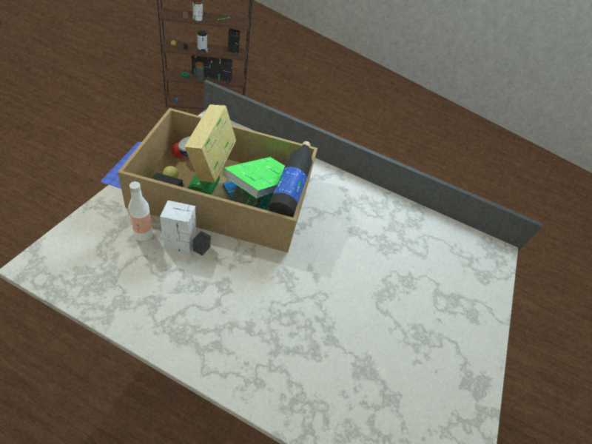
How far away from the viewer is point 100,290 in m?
1.22

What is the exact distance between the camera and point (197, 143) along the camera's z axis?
133.3 cm

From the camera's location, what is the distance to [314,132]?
1.72 meters

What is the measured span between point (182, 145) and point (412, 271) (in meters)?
0.99

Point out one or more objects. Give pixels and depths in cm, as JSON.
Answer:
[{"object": "box", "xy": [178, 226], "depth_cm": 125.9}, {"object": "bottle", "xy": [140, 214], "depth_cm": 126.1}, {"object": "book", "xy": [256, 175], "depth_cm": 143.2}]

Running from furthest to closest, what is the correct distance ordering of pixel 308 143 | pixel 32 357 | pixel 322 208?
pixel 32 357 > pixel 322 208 > pixel 308 143

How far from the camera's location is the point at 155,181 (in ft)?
4.30

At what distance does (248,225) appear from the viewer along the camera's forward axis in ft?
4.48

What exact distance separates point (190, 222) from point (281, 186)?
1.028ft

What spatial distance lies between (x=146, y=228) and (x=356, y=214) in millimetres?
784

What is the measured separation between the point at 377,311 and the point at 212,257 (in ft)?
1.88

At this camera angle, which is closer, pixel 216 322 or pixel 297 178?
pixel 216 322

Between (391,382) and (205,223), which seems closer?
(391,382)

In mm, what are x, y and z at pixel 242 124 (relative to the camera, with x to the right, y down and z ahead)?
(-247, -448, 1864)

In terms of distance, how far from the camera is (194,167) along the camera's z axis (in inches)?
55.29

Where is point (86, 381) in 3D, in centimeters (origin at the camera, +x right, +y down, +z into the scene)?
(-98.3, 74.7, 189.7)

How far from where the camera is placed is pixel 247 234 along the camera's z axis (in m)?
1.40

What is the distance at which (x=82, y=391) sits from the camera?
1.87m
